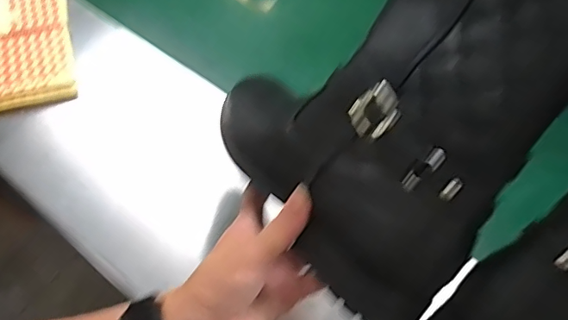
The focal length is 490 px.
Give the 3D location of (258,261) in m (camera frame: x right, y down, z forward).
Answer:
(-0.021, 0.067, 0.335)

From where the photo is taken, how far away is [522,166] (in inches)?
11.27

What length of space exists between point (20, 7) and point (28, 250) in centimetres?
81.8

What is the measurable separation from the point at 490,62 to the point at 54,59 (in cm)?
47.9

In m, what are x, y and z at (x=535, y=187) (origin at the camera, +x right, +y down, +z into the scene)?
(0.121, 0.013, 0.288)

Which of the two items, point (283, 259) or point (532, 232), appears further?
point (283, 259)

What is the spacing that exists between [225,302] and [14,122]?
0.366 m

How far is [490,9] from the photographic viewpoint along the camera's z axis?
0.940 feet

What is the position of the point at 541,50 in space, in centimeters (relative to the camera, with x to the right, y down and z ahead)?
(11.7, -5.3, 26.6)

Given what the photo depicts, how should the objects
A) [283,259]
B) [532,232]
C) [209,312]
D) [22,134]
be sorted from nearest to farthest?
[532,232], [209,312], [283,259], [22,134]

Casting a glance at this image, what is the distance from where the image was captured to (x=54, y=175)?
49.9 cm

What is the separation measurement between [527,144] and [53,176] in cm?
42.9

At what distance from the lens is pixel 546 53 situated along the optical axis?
10.41 inches

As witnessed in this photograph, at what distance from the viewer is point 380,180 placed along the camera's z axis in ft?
1.006

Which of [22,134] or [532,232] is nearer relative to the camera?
[532,232]

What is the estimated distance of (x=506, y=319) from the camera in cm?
29.4

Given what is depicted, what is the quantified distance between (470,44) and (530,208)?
90 mm

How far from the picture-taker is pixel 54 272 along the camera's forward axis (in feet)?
3.936

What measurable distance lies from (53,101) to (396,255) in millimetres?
435

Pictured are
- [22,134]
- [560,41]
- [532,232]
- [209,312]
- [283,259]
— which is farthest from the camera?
[22,134]

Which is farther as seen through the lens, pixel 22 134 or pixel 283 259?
pixel 22 134

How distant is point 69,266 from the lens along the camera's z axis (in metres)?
1.212

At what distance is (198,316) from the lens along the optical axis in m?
0.335
